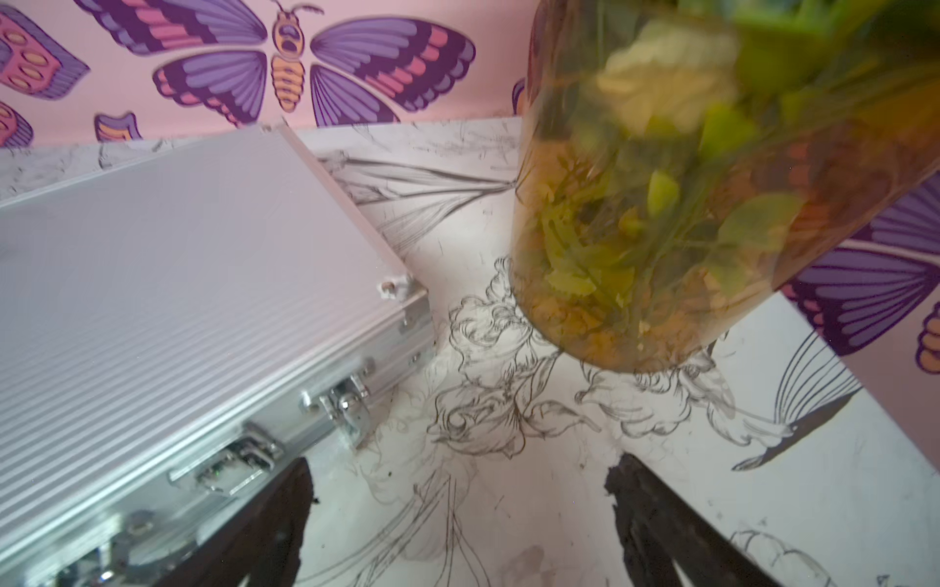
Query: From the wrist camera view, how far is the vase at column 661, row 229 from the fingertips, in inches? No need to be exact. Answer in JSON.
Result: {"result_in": 4}
